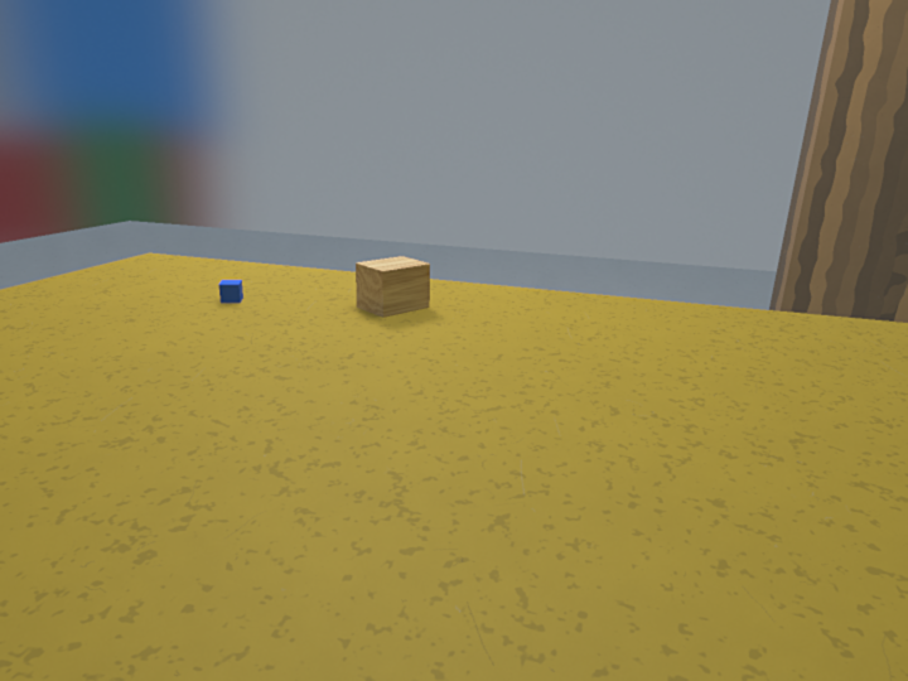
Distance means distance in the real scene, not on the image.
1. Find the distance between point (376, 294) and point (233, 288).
About 171 millimeters
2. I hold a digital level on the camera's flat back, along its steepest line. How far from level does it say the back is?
About 71°
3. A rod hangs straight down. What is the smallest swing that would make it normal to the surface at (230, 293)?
About 90°
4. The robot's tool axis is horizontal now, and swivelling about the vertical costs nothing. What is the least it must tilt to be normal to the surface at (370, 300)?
About 0°
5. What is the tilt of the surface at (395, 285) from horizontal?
About 90°
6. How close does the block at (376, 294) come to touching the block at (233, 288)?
About 136 millimeters
